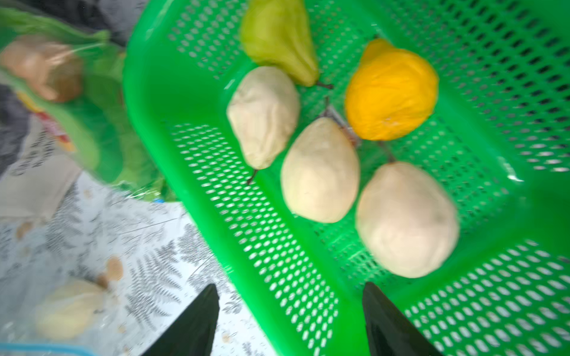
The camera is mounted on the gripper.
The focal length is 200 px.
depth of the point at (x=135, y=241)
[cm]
Looks like 33 cm.
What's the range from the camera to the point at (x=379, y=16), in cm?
Roughly 20 cm from the viewpoint.
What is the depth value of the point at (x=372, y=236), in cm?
17 cm, roughly.
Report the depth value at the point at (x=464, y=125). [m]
I'd say 0.19 m.
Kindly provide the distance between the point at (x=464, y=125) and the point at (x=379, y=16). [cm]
13 cm or so.
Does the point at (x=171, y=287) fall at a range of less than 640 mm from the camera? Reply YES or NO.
YES
